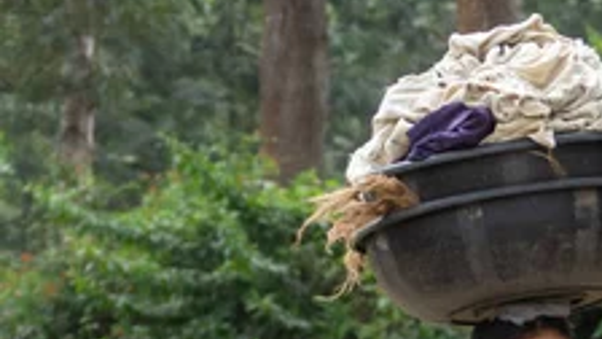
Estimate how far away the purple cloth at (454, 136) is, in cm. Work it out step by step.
Opposite edges: (406, 142), (496, 119)
Actual span ≈ 14.5 cm
Apparent span = √((496 − 406)² + (142 − 119)²) = 93 px
Focal length ≈ 4500 px
Distance = focal length × actual span / apparent span = 4500 × 14.5 / 93 = 701.6 cm
